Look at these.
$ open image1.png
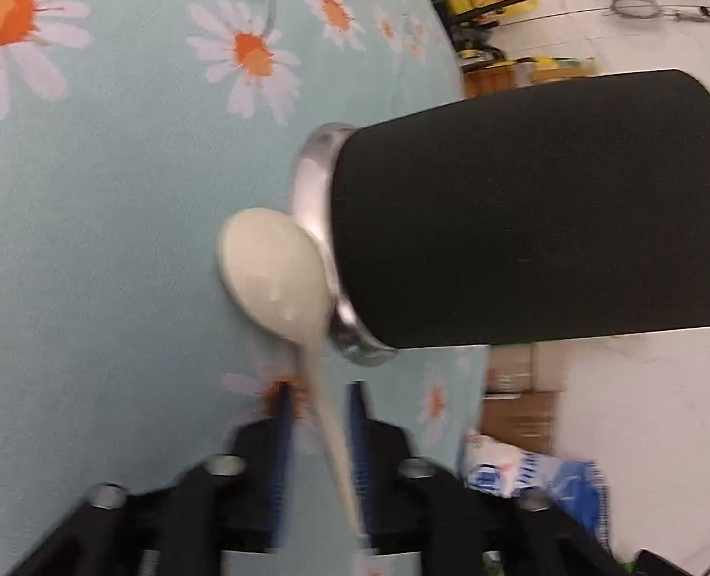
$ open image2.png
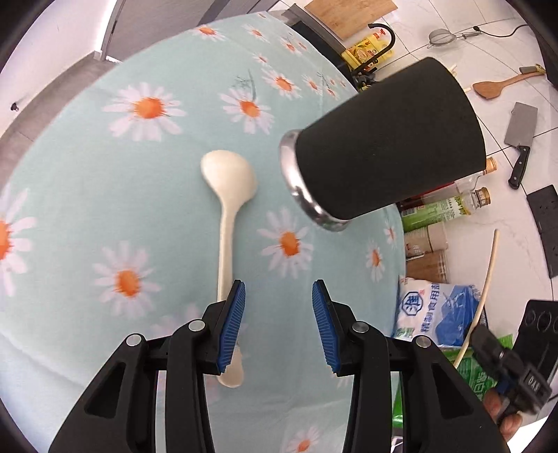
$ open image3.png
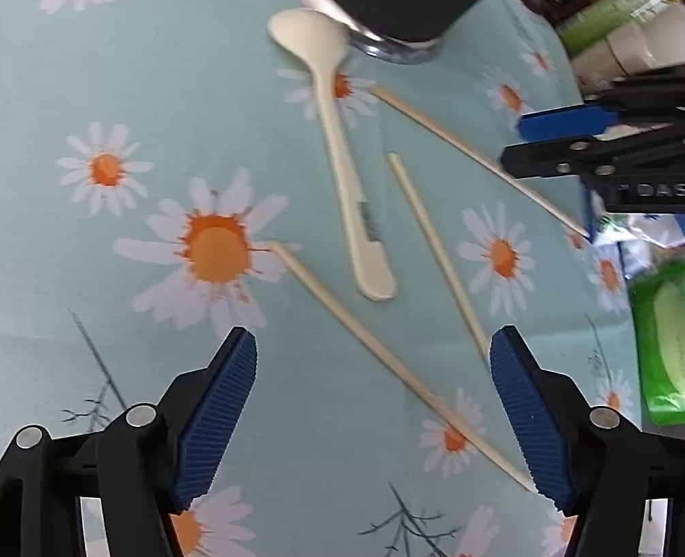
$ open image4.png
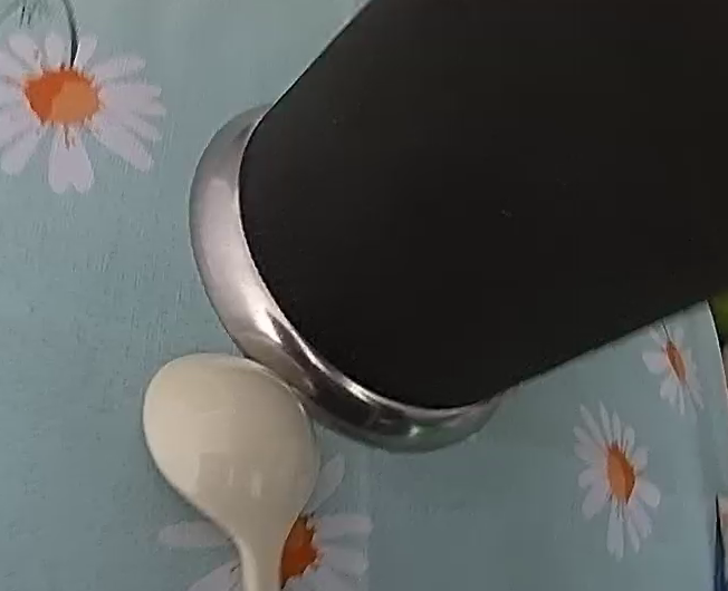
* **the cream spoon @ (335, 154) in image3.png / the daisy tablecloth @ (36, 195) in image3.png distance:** 126 millimeters
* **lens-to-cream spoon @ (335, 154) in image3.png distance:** 180 millimeters
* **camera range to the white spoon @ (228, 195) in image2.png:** 132 millimeters
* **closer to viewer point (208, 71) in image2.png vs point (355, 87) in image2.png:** point (208, 71) in image2.png
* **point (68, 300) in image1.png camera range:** 66 millimeters
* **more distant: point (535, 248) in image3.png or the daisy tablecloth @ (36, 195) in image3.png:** point (535, 248) in image3.png
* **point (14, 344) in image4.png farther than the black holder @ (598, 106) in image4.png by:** 26 millimeters
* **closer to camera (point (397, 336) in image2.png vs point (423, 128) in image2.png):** point (423, 128) in image2.png
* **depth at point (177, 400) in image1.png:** 89 millimeters
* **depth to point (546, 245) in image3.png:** 248 millimeters
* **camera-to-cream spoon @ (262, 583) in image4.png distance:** 138 millimeters
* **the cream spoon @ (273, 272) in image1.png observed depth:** 117 millimeters
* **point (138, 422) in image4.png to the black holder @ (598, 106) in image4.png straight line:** 113 millimeters
